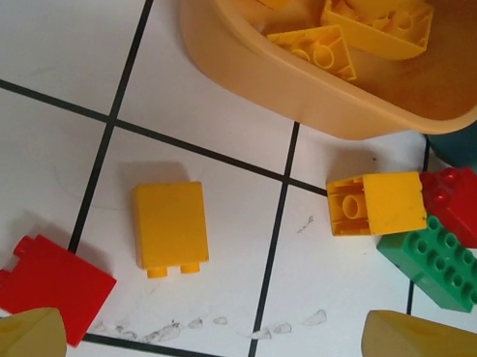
Q: Suppose the robot picks up the yellow lego near x=170, y=226, then the red lego near x=52, y=288. Which way does its hand move between the picks, right or left?
A: right B: left
A: B
Q: If you pan a magnifier upward starting at the photo's bottom edge, which of the red lego near x=52, y=288 or the yellow lego near x=170, y=226 does it pass over first?
A: the red lego B: the yellow lego
A: A
